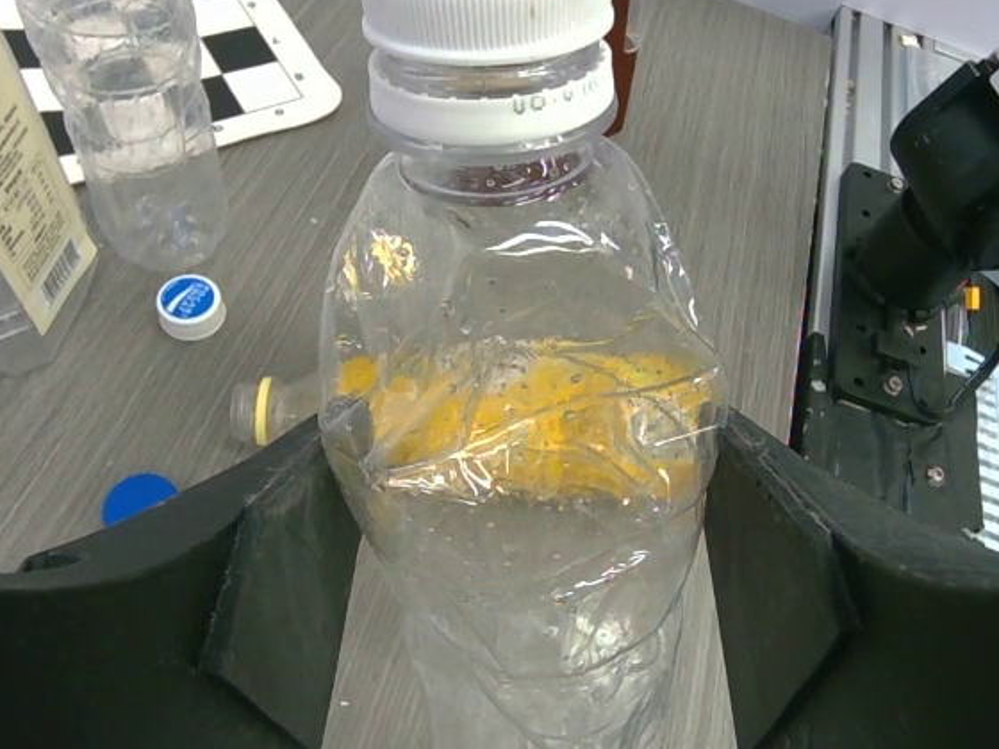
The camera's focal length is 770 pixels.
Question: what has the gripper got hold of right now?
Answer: it's holding a clear plastic bottle with a white cap.

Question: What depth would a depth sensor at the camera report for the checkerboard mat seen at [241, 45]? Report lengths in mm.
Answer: 492 millimeters.

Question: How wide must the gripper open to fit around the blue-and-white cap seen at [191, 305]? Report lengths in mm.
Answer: The blue-and-white cap seen at [191, 305]: about 32 millimeters.

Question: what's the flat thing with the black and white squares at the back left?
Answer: it's a checkerboard-patterned board or mat.

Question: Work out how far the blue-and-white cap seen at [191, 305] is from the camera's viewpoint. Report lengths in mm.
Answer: It's about 373 millimeters away.

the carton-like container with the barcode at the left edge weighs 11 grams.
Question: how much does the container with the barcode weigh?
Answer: 11 grams

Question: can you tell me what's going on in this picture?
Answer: a black gripper is holding a clear plastic bottle above a grey wood-grain table with other bottles, a couple of loose caps and a checkerboard on it.

